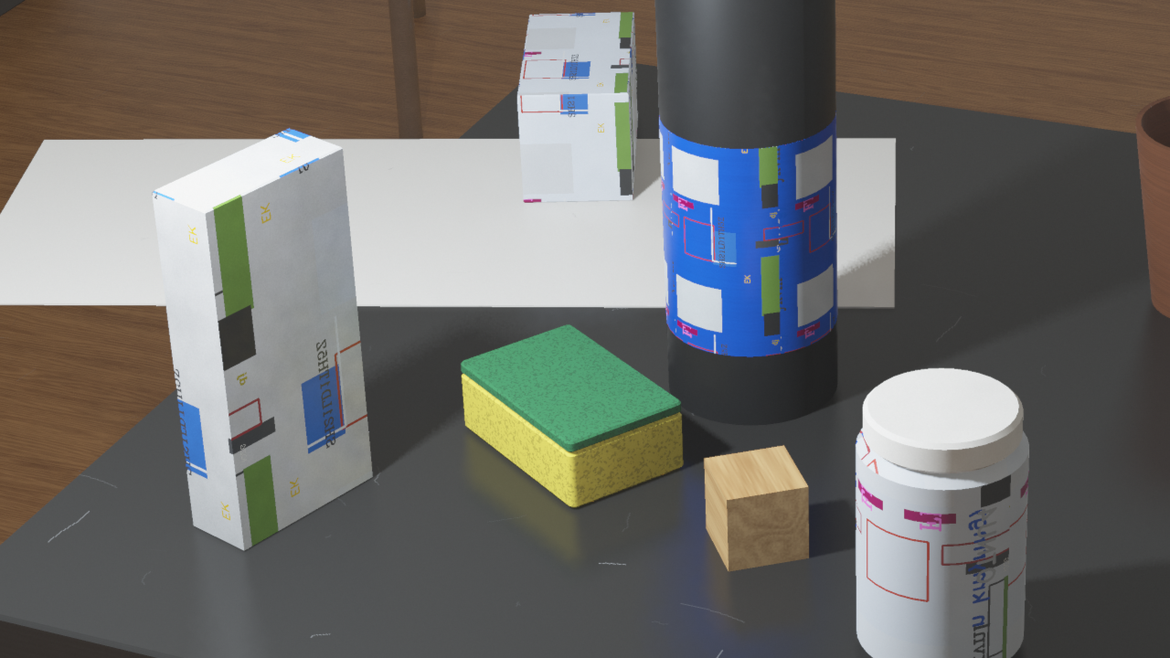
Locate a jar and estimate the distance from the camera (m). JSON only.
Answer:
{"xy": [941, 517], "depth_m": 1.292}

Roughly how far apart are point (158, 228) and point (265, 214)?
5.0cm

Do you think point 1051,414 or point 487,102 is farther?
point 487,102

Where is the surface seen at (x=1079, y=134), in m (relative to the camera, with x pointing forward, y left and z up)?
(1.831, -0.298, 0.117)

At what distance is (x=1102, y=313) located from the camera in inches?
64.23

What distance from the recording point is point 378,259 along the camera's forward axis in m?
1.724

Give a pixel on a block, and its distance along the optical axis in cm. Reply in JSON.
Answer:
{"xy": [757, 508], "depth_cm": 141.2}

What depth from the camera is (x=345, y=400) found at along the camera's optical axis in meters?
1.482

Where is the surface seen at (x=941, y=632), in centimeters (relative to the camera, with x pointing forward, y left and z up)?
(131.9, -15.5, -13.2)

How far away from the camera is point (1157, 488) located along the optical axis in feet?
4.830

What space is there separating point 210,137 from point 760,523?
2.263 meters

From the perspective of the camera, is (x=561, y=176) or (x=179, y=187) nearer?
(x=179, y=187)

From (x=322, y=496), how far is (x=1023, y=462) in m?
0.369

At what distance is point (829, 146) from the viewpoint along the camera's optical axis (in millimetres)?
1495

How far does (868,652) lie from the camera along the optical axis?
1.349m

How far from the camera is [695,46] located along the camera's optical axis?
4.766ft

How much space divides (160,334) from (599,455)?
174.9 centimetres

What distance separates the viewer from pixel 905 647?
132.9cm

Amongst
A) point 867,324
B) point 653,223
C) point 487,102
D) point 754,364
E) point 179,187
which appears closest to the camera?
point 179,187
